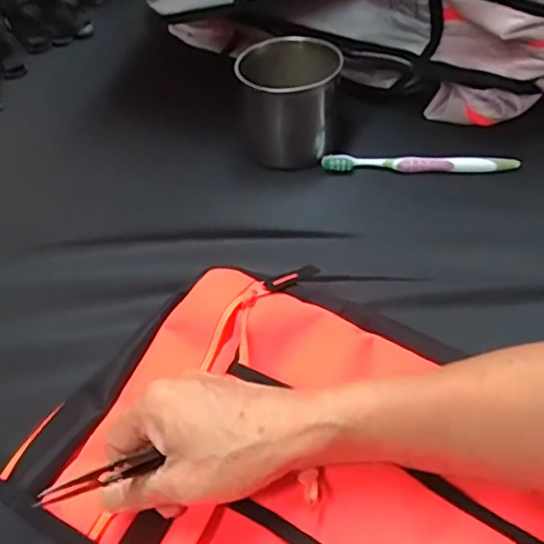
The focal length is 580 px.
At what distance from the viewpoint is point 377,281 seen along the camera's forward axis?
0.469 metres

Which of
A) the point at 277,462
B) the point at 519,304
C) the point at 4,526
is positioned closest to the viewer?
the point at 277,462

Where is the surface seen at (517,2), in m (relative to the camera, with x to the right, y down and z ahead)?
(0.208, -0.229, 0.489)

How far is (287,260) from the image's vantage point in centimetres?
50.0

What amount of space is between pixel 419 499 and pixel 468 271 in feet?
0.678

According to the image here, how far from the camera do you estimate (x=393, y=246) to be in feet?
1.655

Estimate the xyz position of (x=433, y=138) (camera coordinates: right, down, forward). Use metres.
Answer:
(0.180, -0.148, 0.641)

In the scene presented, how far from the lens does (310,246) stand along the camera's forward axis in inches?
19.85

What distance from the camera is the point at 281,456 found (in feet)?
0.958

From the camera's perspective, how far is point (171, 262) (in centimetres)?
50.3

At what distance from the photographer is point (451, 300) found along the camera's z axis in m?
0.451

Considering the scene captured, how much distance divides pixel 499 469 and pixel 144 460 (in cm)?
18.9

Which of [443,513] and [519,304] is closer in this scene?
[443,513]

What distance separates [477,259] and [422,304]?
0.221 feet

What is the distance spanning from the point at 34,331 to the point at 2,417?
0.076m

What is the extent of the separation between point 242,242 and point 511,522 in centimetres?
29.6

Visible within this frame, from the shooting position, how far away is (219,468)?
0.290 metres

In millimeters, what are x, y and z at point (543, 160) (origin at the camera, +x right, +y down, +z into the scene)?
(267, -110, 568)

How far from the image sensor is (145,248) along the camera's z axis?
51.4cm

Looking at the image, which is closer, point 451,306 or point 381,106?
point 451,306

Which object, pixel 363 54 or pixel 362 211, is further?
pixel 363 54

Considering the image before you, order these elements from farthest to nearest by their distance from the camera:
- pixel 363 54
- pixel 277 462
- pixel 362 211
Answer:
pixel 363 54 → pixel 362 211 → pixel 277 462

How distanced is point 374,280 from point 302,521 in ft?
0.700
